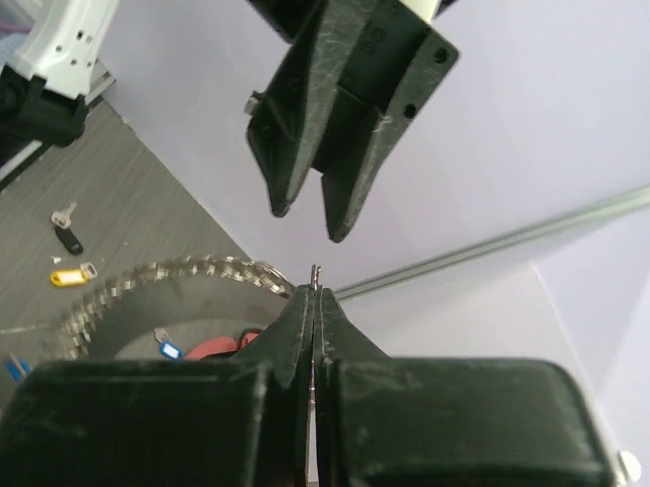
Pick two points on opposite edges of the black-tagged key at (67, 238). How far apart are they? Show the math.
Physical size ≈ 4.2 cm
Opposite edges: (60, 227), (78, 253)
Apparent size = √((78 - 60)² + (253 - 227)²) = 32 px
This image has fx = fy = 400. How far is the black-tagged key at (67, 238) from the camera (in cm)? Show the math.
Distance from the camera = focal length × physical size / apparent size = 400 × 4.2 / 32 = 52.5 cm
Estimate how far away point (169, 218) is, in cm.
75.9
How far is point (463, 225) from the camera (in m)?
0.943
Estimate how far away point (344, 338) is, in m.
0.094
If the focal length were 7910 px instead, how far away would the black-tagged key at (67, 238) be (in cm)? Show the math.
Distance from the camera = focal length × physical size / apparent size = 7910 × 4.2 / 32 = 1038.2 cm
